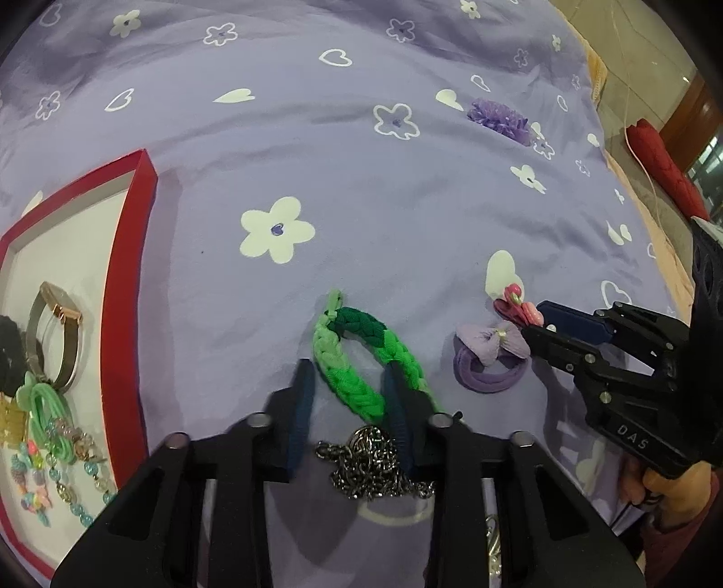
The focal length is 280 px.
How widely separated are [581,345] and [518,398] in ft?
0.154

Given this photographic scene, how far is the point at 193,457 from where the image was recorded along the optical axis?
63 mm

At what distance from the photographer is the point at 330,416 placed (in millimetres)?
116

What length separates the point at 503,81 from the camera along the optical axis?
1.037ft

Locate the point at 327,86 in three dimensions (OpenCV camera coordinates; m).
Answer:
(-0.020, -0.199, 0.209)

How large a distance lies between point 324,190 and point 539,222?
0.180 meters

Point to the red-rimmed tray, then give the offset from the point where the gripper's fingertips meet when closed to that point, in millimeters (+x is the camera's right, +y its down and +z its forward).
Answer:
(131, 253), offset (-118, -59, -13)

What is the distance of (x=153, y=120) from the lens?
0.529 ft

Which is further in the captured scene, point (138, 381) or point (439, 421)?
point (138, 381)

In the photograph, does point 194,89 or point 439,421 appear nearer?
point 439,421

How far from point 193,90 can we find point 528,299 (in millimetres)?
331

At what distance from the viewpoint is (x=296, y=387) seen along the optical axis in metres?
0.098

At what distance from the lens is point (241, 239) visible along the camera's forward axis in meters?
0.144

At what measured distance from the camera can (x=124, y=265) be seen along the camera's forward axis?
109 mm

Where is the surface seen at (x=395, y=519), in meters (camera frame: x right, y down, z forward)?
(0.021, 0.101, 0.096)

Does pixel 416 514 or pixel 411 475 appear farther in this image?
pixel 416 514

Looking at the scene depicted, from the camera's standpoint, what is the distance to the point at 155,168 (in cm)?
15.4

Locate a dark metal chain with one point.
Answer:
(374, 466)

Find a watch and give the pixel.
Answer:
(54, 334)

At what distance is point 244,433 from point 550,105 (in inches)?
25.58

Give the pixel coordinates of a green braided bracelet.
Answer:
[361,357]
